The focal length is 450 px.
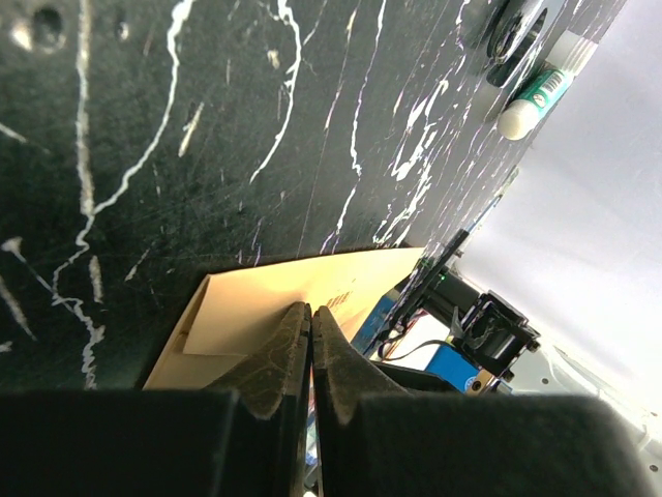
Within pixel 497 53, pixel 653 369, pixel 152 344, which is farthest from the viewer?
pixel 653 369

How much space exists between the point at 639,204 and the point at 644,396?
1.298 ft

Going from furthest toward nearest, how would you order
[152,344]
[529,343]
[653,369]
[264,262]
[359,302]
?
[653,369] → [529,343] → [359,302] → [264,262] → [152,344]

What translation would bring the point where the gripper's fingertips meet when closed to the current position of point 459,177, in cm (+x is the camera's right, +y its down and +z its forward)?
(8.9, -6.4, 13.5)

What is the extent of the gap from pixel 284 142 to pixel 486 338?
1.709 ft

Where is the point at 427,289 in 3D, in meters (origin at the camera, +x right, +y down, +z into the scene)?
(0.124, 0.053, 0.582)

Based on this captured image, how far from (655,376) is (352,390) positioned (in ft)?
3.084

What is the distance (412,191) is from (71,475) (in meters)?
0.175

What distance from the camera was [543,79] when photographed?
10.86 inches

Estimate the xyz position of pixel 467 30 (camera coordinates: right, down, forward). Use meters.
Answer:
(0.038, -0.061, 0.126)

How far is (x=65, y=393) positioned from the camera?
0.107ft

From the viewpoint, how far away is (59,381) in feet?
0.219

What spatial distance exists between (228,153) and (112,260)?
0.075 feet

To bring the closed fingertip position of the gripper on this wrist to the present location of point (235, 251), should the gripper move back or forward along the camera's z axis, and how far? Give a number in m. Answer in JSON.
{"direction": "back", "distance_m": 0.060}

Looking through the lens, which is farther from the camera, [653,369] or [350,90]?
[653,369]

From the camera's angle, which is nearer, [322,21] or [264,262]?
[322,21]

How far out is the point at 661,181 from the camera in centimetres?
62.7

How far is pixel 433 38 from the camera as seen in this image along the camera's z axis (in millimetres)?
109

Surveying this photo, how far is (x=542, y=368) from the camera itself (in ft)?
1.718

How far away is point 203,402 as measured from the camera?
3.2 centimetres

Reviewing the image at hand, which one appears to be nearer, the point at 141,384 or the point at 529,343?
the point at 141,384

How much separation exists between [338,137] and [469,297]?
0.515 meters

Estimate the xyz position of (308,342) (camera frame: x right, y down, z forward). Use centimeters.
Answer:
(-0.5, 2.3, 10.9)

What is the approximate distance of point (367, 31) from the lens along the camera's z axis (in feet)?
0.266

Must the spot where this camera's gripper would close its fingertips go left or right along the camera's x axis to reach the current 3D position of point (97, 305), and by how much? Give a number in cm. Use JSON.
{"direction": "left", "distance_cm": 2.6}

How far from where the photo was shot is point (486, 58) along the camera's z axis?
0.530 feet

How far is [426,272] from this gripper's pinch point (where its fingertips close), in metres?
0.400
